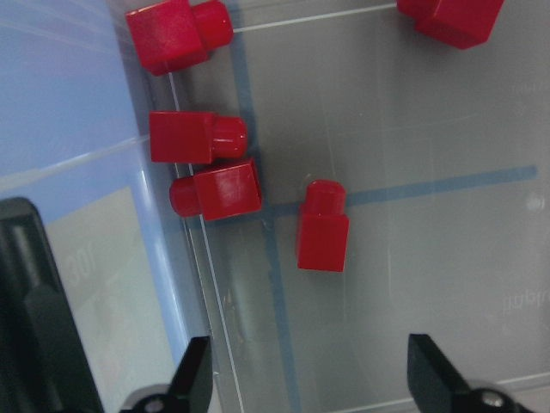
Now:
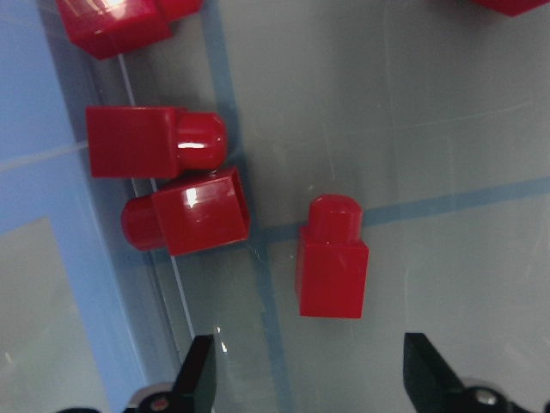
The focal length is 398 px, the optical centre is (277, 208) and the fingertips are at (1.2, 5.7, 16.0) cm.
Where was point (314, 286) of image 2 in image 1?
[308, 247]
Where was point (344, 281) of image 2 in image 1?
[330, 243]
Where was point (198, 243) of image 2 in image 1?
[224, 212]
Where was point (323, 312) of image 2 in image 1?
[314, 266]
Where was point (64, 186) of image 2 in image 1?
[133, 168]
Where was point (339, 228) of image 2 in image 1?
[328, 204]
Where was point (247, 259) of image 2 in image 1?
[259, 228]
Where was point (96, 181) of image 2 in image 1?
[154, 165]
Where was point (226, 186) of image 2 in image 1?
[246, 170]
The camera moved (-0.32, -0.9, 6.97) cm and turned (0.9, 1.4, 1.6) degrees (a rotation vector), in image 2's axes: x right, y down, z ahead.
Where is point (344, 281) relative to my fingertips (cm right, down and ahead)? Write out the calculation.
Match in image 1: (330, 243)
Lens distortion: small
Without the rotation = (330, 243) rotated by (-0.9, -1.4, -1.6) degrees = (321, 248)
Disparity in y = 248 − 281 = -33 px
Pixels from centre = 248 − 208 = 40 px
Depth = (focal length × move down − pixels from centre × move ahead) / disparity = (398 × (-0.9) − 40 × 6.97) / (-33) = (-358.2 − 278.8) / (-33) = -637 / (-33) = 19.3 cm
Right of the camera = (x − centre x) × depth / focal length = (344 − 277) × 19.3 / 398 = 3.2 cm
Down from the camera = (y − centre y) × depth / focal length = (281 − 208) × 19.3 / 398 = 3.5 cm
From the fingertips = (right, down, depth) − fingertips = (3.2, 3.5, 19.3) − (1.2, 5.7, 16.0) = (2.0, -2.2, 3.3) cm
Would the fingertips close on that exact spot? no
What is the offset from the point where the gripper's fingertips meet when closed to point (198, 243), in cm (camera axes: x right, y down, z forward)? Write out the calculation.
Match in image 1: (224, 212)
Lens distortion: small
Without the rotation = (224, 212) rotated by (-0.9, -1.4, -1.6) degrees = (214, 220)
Disparity in y = 220 − 243 = -23 px
Pixels from centre = 220 − 208 = 12 px
Depth = (focal length × move down − pixels from centre × move ahead) / disparity = (398 × (-0.9) − 12 × 6.97) / (-23) = (-358.2 − 83.64) / (-23) = -441.84 / (-23) = 19.2 cm
Right of the camera = (x − centre x) × depth / focal length = (198 − 277) × 19.2 / 398 = -3.8 cm
Down from the camera = (y − centre y) × depth / focal length = (243 − 208) × 19.2 / 398 = 1.7 cm
From the fingertips = (right, down, depth) − fingertips = (-3.8, 1.7, 19.2) − (1.2, 5.7, 16.0) = (-5.0, -4.0, 3.2) cm
Would the fingertips close on that exact spot? no
